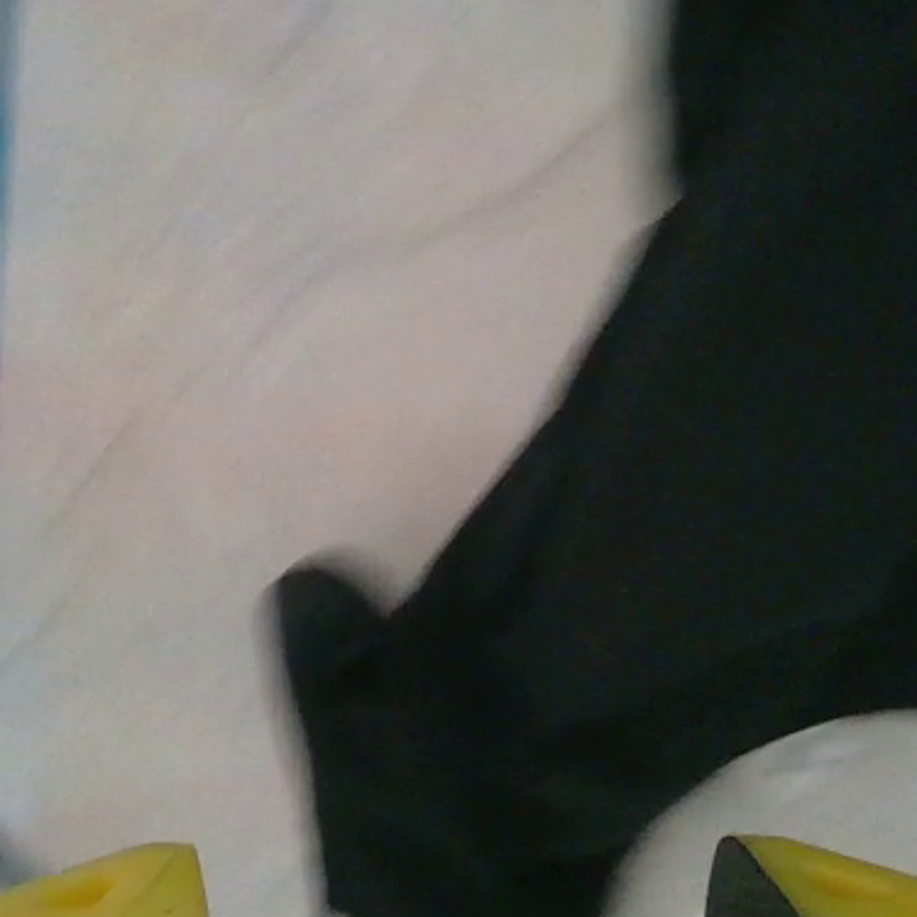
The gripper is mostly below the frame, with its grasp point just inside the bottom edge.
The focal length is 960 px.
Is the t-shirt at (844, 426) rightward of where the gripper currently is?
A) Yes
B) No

A

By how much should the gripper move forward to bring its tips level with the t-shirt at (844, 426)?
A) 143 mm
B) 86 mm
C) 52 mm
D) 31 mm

A

